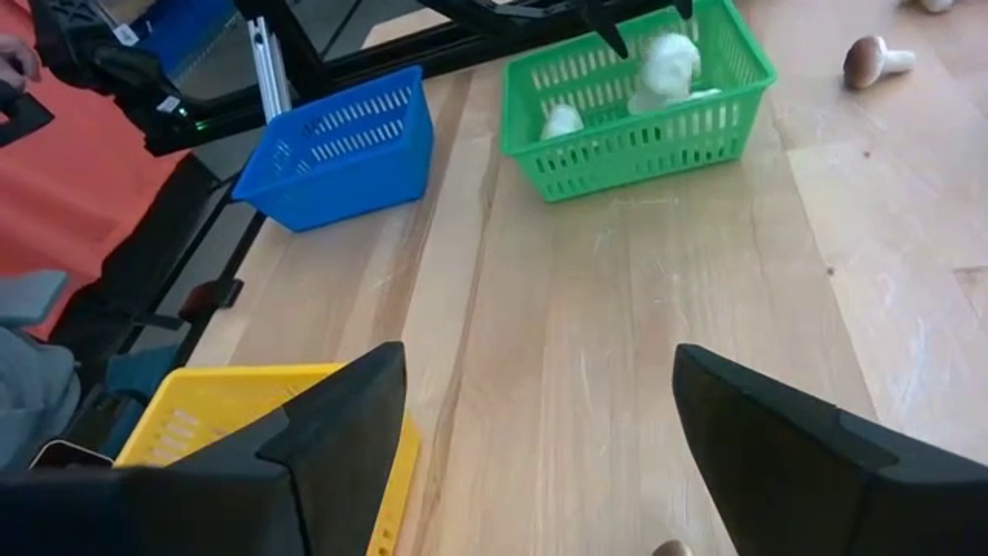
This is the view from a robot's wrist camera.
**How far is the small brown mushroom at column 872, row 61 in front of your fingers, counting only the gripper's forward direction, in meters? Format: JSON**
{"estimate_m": 0.223}

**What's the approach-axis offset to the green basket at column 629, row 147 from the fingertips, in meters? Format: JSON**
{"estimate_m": 0.206}

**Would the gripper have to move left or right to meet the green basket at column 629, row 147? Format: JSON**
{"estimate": "right"}

